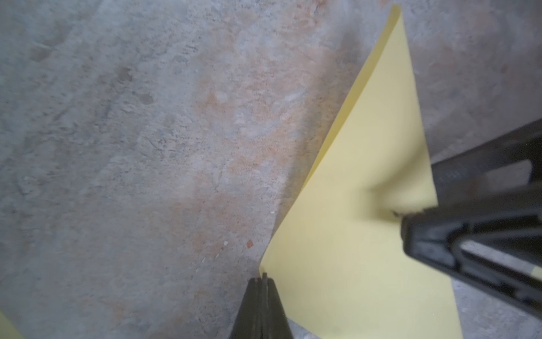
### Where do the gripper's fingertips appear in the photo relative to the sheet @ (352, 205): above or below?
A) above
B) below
B) below

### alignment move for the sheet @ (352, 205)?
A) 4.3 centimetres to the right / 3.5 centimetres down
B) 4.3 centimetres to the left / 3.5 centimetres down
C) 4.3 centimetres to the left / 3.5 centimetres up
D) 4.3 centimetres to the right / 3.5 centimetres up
D) 4.3 centimetres to the right / 3.5 centimetres up

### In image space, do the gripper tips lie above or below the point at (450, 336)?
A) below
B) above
B) above

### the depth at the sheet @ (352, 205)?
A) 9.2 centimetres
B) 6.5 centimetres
A) 9.2 centimetres

